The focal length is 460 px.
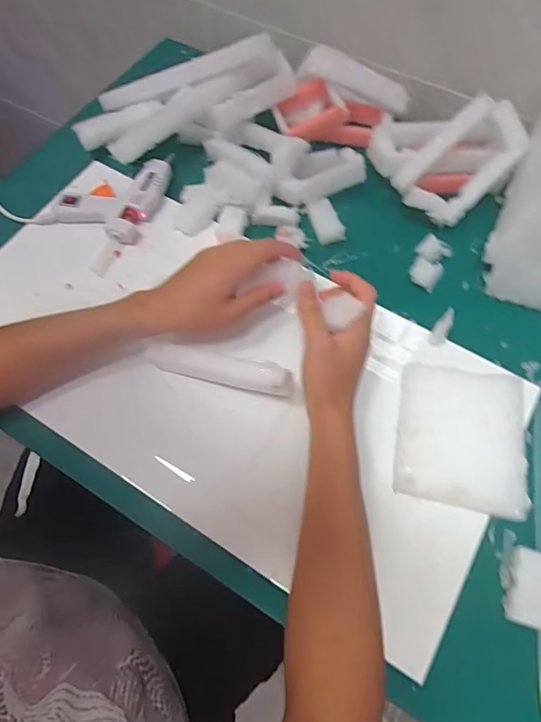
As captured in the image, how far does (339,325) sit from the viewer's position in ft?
1.303

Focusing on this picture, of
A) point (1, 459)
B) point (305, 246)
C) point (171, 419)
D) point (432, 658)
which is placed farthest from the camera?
point (1, 459)

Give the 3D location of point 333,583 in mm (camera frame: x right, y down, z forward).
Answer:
(49, 171, 353)

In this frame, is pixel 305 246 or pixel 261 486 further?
pixel 305 246

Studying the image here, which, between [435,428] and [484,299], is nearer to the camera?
[435,428]

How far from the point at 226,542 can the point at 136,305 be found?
0.758 feet

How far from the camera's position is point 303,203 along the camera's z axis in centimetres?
55.2

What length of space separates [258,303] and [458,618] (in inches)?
13.18

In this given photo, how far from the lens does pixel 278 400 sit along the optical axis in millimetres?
461

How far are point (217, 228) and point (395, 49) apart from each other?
2.232 ft

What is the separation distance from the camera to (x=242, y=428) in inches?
17.89

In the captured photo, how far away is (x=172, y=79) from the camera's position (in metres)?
0.561

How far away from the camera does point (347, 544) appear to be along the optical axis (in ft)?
1.175

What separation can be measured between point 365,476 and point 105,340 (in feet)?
0.911

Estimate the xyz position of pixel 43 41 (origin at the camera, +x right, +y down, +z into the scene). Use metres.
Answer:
(-0.473, -0.665, 0.953)

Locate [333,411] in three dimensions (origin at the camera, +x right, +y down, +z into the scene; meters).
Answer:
(0.055, 0.044, 0.395)

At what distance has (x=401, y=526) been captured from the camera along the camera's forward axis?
417 millimetres

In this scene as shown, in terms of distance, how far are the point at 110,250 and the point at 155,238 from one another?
5.5 centimetres

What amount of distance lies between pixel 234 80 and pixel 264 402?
0.397 m

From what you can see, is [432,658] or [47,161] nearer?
[432,658]

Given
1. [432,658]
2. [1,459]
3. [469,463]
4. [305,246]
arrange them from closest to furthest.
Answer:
[432,658], [469,463], [305,246], [1,459]

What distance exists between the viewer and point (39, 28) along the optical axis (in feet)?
3.036

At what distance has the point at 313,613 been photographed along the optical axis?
1.152 ft
